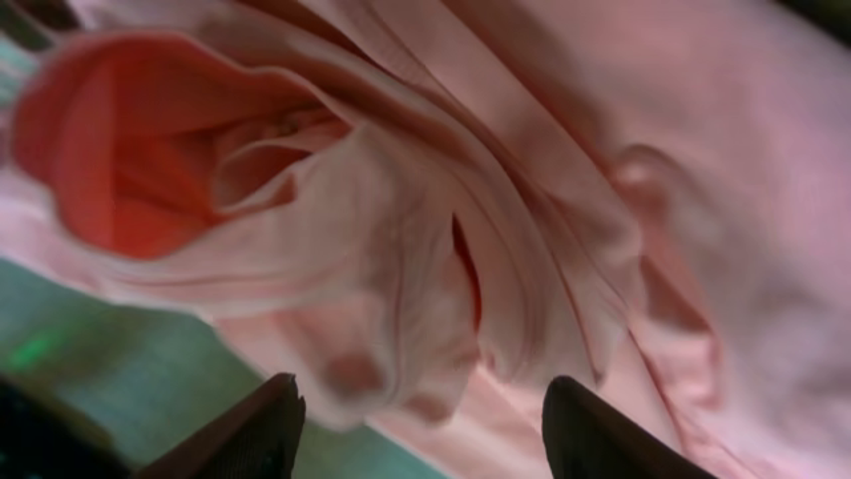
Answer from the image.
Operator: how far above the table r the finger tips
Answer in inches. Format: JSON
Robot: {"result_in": 2.9}
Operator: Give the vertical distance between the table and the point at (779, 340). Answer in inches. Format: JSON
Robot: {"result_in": 0.9}
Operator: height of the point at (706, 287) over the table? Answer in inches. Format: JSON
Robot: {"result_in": 0.8}
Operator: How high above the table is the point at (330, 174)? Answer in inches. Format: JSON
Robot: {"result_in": 1.9}
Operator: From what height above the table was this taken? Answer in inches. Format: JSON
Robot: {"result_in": 5.6}
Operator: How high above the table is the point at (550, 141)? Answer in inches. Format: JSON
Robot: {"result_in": 0.8}
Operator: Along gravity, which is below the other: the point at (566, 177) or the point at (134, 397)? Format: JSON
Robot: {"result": "point at (134, 397)"}
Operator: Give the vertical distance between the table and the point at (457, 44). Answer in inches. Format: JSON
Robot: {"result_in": 0.7}
